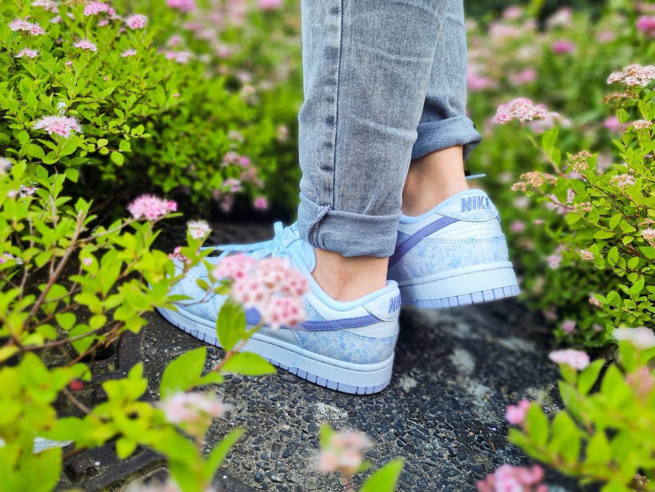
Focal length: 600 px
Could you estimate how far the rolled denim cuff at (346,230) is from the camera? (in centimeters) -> 62.1
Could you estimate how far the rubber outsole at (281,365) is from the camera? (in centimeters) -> 67.8
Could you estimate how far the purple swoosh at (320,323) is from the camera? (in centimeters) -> 64.9
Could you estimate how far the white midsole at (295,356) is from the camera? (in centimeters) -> 66.9
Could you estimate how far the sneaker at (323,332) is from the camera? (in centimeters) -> 65.0
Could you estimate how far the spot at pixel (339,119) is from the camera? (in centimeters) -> 59.3
